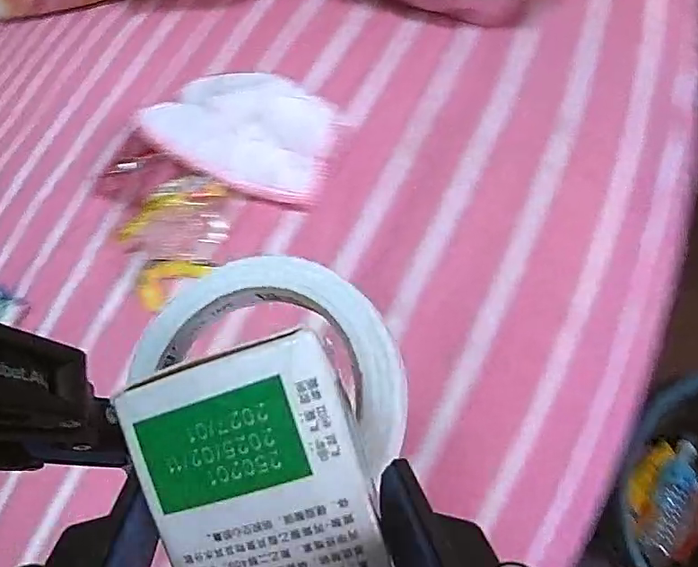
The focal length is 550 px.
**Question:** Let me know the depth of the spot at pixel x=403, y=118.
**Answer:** about 51.0 cm

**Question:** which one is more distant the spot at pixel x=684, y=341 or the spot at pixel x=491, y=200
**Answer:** the spot at pixel x=684, y=341

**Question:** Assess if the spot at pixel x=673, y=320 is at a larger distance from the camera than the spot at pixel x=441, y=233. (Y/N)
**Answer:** Y

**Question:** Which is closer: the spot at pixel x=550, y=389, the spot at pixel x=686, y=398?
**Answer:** the spot at pixel x=550, y=389

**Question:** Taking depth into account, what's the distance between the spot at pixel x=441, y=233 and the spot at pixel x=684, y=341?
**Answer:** about 63.8 cm

